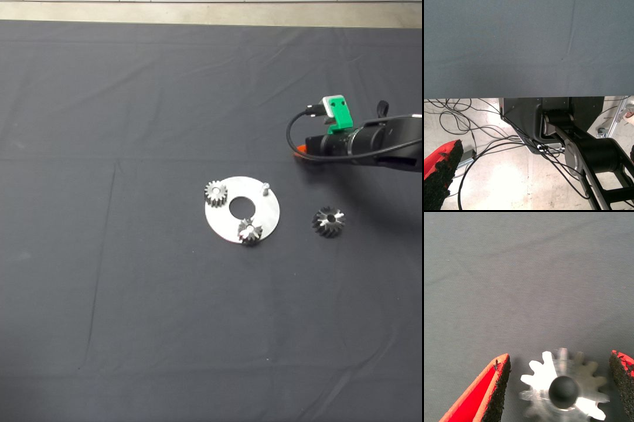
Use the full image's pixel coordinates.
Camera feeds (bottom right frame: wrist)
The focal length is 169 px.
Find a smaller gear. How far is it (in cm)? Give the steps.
Pixel: (563, 389)
Edges: (529, 385), (602, 385)
Size in pixels = 602 - 529 = 73 px
Actual size: about 3.8 cm
Distance from the camera = focal length * actual size / size in pixels = 169 * 3.8 / 73 = 8.8 cm
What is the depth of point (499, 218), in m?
0.126
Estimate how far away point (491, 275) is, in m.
0.122
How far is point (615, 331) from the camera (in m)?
0.105
